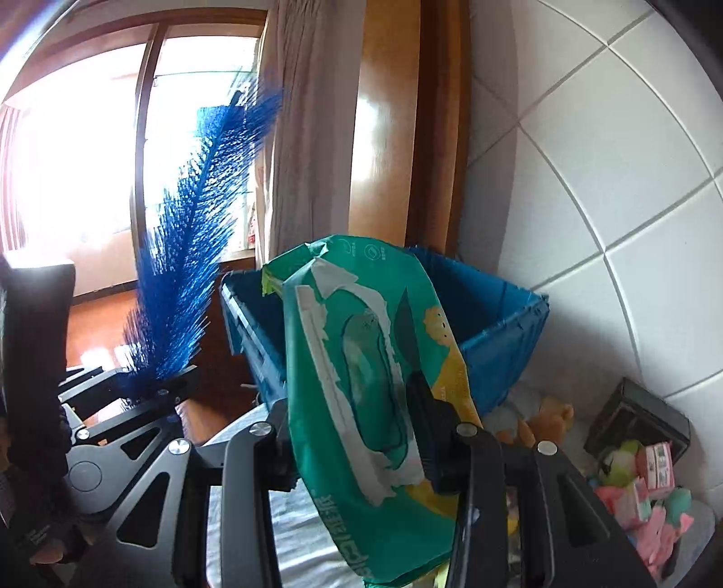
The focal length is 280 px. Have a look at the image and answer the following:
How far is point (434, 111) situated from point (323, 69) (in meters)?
1.003

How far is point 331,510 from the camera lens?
0.072 metres

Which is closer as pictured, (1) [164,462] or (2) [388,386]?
(1) [164,462]

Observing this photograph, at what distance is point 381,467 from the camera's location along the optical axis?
0.280 feet

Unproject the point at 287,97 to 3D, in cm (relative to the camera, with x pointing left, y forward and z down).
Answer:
(37.5, 108.7, -106.7)

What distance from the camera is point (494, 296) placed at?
64.2 cm

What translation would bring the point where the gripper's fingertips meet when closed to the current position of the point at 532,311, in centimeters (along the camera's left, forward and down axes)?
(-32.7, 33.2, -2.7)

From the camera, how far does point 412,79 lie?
623 mm

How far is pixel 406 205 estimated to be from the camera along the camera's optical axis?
78.4 cm

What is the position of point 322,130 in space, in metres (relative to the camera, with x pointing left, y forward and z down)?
(0.214, 1.340, -0.999)

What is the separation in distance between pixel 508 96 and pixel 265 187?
1.141 meters

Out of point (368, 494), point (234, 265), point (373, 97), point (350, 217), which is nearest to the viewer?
point (368, 494)

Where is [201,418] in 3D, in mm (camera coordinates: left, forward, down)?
(987, 1423, 696)

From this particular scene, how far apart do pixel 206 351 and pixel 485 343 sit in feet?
5.626

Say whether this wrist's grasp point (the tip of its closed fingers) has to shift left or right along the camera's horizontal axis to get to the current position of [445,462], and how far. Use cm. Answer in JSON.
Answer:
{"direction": "right", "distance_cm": 2.4}

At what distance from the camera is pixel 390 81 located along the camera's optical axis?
686 mm

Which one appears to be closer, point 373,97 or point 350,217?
point 373,97

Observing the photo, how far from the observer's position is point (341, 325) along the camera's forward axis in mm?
99

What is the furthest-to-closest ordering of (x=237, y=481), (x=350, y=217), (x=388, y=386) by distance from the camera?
(x=350, y=217) > (x=388, y=386) > (x=237, y=481)

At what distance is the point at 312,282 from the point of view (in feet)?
0.333

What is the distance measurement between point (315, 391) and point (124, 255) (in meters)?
4.140

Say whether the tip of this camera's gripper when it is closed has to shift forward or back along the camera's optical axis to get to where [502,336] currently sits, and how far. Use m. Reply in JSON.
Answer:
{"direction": "forward", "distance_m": 0.247}

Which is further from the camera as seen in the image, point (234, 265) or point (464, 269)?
point (234, 265)

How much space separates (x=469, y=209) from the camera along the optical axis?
0.779 meters

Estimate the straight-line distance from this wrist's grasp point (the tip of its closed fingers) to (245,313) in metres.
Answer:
0.306

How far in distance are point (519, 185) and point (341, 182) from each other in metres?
0.938

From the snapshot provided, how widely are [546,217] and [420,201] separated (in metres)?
0.379
